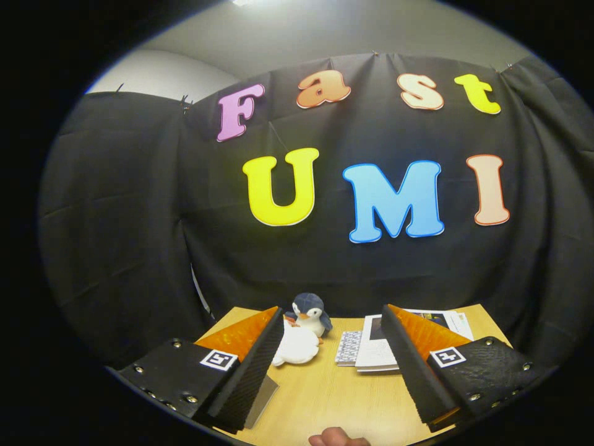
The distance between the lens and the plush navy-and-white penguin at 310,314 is 0.582 m.
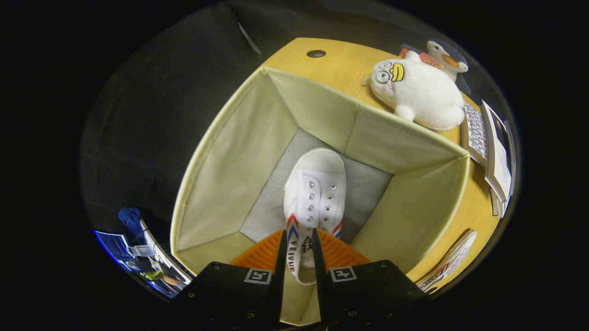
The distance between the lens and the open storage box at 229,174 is 0.164 m.
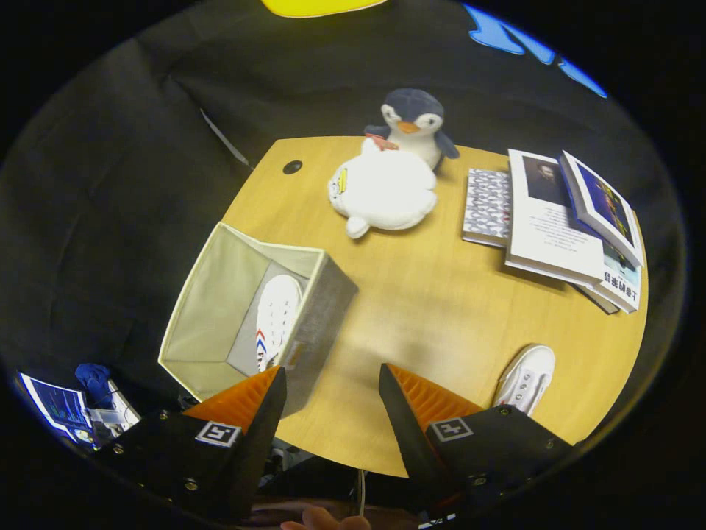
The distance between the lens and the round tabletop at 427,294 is 0.369 m.
